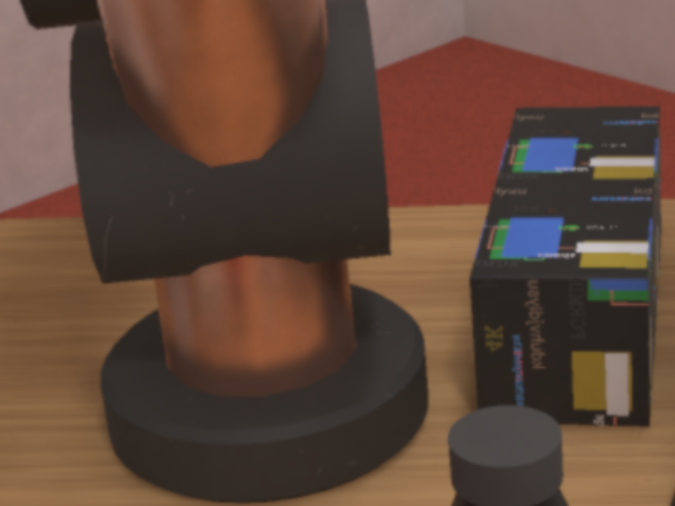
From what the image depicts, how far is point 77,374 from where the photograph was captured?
799 millimetres

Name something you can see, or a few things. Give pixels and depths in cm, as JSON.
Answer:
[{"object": "box", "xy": [571, 266], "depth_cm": 69.6}]

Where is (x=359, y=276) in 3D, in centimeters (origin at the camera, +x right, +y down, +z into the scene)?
(1.1, 1.2, 86.5)

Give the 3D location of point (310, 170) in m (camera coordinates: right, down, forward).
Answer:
(-0.010, -0.032, 0.641)

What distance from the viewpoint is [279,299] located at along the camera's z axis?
68.0cm

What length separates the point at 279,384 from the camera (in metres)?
0.70

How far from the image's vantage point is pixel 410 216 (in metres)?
0.92

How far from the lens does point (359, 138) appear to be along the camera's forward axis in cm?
63.9

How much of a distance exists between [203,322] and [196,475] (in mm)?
62

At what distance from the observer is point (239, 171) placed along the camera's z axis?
2.102 feet

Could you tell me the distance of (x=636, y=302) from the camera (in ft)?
2.25

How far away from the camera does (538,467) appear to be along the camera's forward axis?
1.420ft
